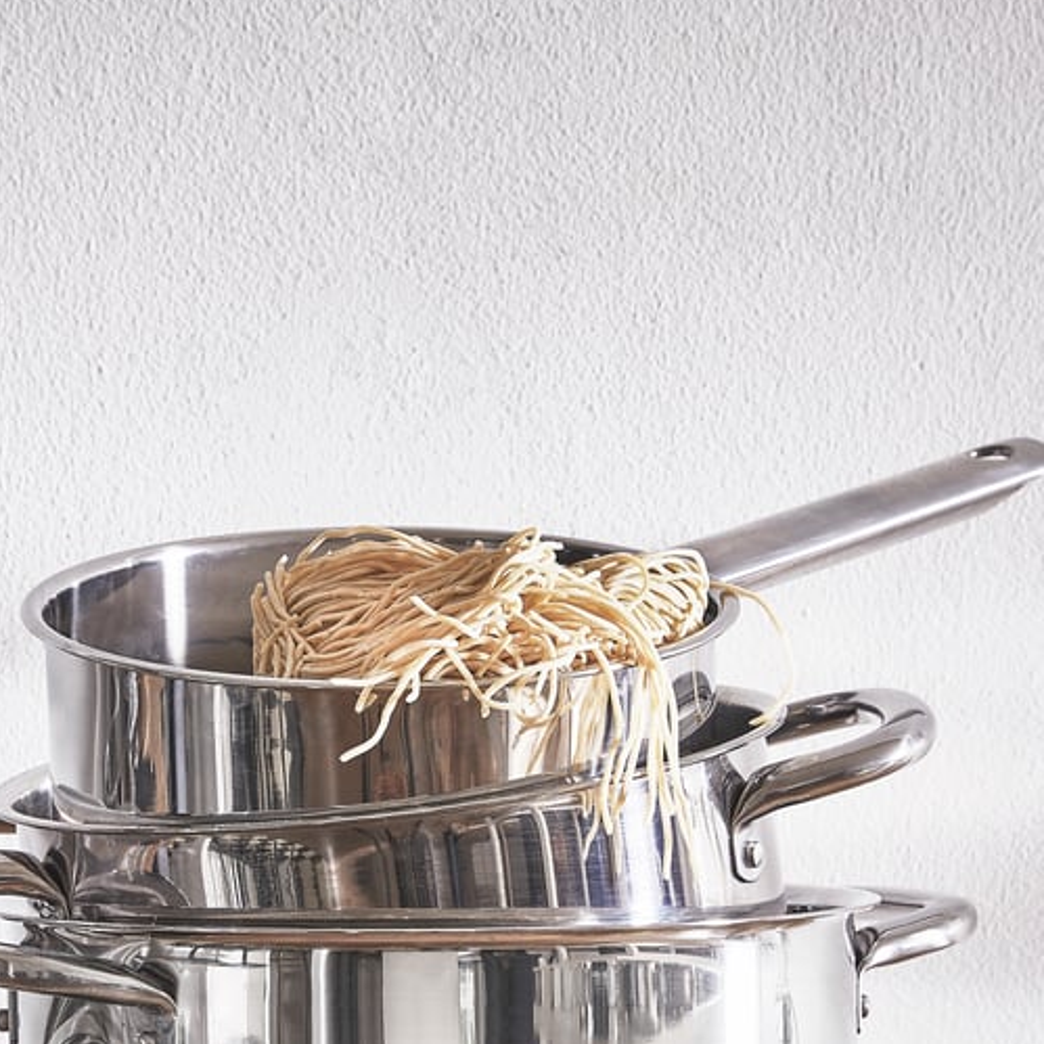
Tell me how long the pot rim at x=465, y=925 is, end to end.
around 24.3 cm
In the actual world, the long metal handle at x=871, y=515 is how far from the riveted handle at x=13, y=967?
around 31.8 cm
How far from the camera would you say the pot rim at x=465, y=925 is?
around 79.1 cm
